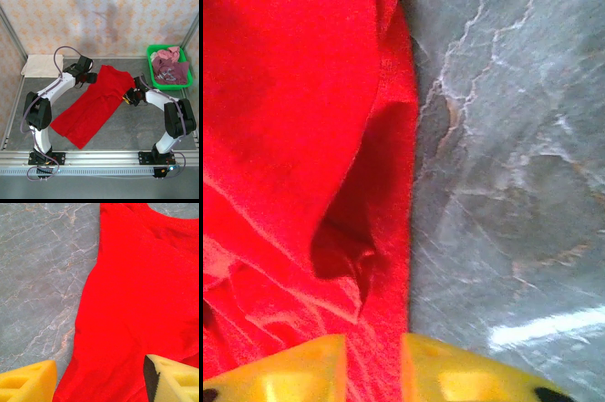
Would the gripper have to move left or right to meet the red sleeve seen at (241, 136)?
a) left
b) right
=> a)
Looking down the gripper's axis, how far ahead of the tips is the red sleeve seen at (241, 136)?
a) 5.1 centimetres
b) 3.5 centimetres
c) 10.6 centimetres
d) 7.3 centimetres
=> a)
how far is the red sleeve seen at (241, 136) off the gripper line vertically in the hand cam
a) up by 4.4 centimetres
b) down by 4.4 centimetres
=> a)
